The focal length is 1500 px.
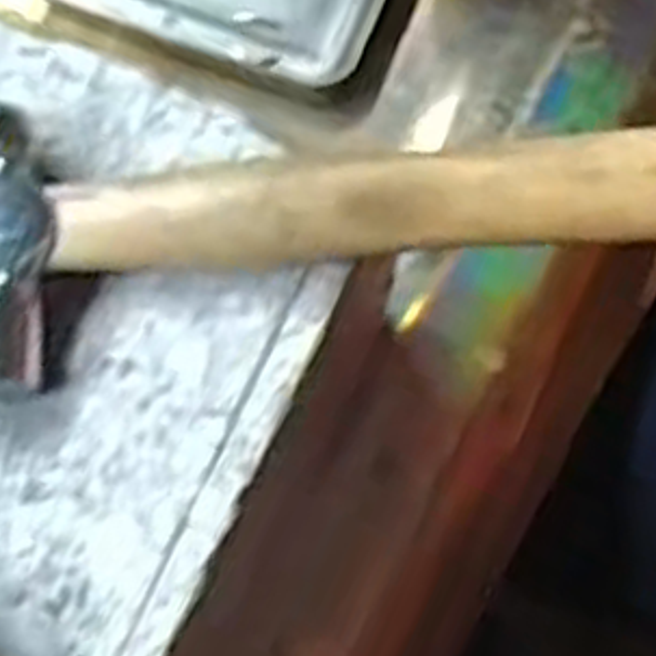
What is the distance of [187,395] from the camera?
31.8 cm

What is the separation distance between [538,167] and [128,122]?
0.302 ft

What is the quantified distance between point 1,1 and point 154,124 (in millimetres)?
113

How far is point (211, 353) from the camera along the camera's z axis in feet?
1.052

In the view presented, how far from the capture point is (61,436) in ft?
1.037

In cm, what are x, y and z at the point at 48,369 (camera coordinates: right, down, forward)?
(-5.7, 0.8, 31.9)

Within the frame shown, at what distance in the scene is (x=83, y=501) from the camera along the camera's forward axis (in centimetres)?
31.1

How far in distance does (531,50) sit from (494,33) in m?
0.012

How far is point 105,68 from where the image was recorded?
1.123 feet

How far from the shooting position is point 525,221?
12.22 inches

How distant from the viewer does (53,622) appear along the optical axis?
0.305 meters

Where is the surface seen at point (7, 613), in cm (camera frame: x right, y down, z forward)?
(-6.2, 5.6, 30.5)

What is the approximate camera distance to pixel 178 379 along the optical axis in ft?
1.047

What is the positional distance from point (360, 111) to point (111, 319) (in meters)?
0.127

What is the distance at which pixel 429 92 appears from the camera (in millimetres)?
419

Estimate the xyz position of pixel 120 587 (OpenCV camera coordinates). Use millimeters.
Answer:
(-41, 51, 306)

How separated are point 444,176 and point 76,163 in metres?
0.082

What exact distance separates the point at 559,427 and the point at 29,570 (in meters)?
0.253
